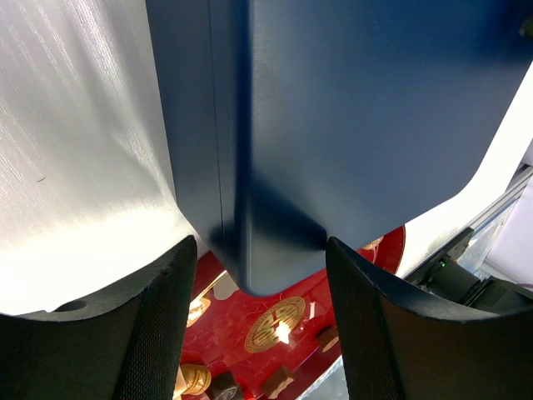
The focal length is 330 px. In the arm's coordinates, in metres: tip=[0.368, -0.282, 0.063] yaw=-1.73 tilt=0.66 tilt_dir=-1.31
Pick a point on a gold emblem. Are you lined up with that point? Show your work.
Gold emblem: at (271, 329)
Where the gripper would land, going straight down: (259, 241)
Offset right in the image: about 0.046 m
Offset up in the image: about -0.174 m
Image right, in the arm's axes = (cos(yaw), sin(yaw)) = (cos(-1.73), sin(-1.73)) = (-0.159, -0.987)
Image up, in the arm's axes = (-sin(yaw), cos(yaw)) = (0.987, -0.159)
Move = offset right * image right + offset up * image up = 0.046 * (-0.159, -0.987) + (-0.174) * (0.987, -0.159) = (-0.179, -0.018) m
New position = tip + move = (0.368, -0.282) + (-0.179, -0.018) = (0.189, -0.300) m
Distance to move = sqrt((-0.179)^2 + (-0.018)^2) = 0.180 m
Lined up (within 0.02 m)? 0.180 >= 0.02, so no
